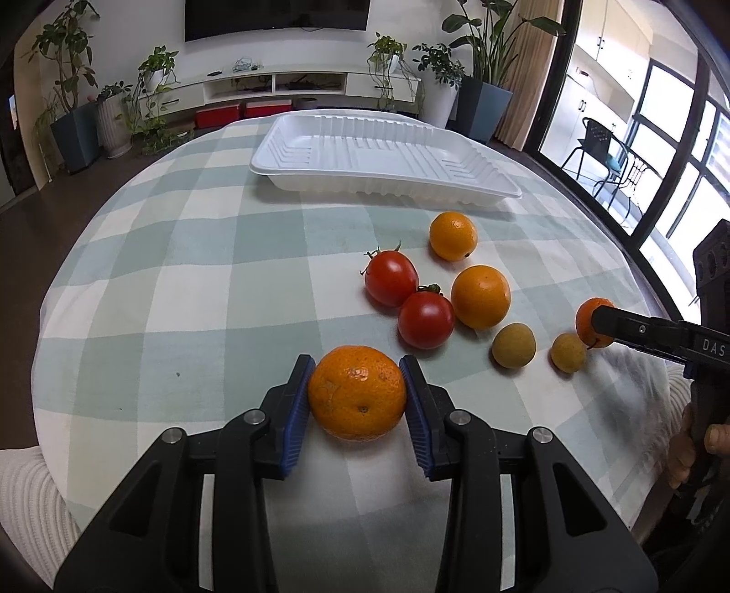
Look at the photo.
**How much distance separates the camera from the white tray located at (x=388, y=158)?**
329 millimeters

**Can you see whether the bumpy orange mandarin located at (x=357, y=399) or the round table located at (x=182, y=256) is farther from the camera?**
the round table

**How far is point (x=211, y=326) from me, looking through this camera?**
152 millimeters

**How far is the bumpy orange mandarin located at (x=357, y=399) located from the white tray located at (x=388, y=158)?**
317 millimeters

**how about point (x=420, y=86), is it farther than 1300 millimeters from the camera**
yes

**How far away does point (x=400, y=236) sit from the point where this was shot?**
224 millimeters

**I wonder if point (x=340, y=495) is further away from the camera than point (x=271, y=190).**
no

